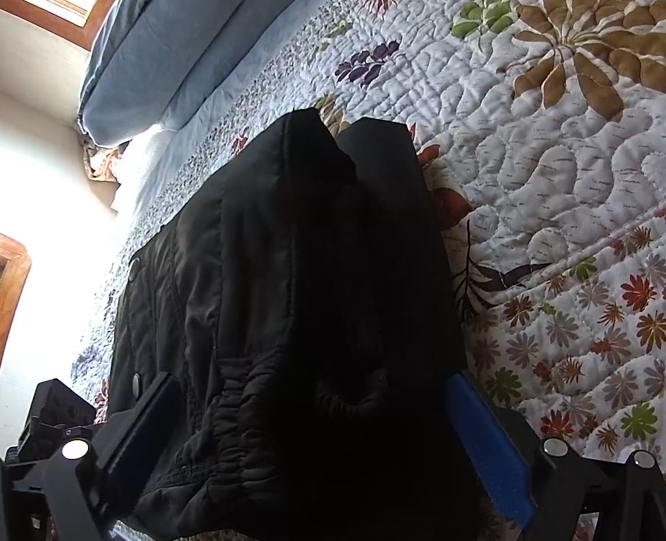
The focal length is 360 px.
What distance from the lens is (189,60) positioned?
82.1cm

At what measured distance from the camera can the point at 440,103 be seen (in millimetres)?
218

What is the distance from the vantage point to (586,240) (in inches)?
4.89

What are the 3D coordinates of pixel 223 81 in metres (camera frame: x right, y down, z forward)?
(-0.305, -0.540, 0.888)

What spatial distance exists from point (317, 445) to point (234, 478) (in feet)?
0.098

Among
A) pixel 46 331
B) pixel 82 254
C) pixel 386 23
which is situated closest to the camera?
pixel 386 23

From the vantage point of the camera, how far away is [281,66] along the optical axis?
0.564 meters

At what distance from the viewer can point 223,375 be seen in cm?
12.6

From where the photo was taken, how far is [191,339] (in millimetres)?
148

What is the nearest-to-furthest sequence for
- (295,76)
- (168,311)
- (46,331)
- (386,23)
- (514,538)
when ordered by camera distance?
(514,538) < (168,311) < (386,23) < (295,76) < (46,331)

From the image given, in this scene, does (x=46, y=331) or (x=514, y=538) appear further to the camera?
(x=46, y=331)

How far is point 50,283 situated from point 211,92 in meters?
1.370

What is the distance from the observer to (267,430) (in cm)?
10.2

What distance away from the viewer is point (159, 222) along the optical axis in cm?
75.8

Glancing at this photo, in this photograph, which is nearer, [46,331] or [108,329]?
[108,329]

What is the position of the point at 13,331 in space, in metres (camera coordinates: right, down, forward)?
(-1.512, 0.284, 1.182)

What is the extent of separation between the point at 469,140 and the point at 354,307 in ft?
0.420

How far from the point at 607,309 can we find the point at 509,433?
0.246 feet

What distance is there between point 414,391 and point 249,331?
6.2 cm

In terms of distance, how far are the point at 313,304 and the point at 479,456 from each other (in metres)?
0.073

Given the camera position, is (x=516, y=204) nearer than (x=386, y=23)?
Yes

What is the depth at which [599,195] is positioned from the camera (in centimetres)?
12.3

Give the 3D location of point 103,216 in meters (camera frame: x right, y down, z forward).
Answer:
(-1.411, -0.343, 1.874)
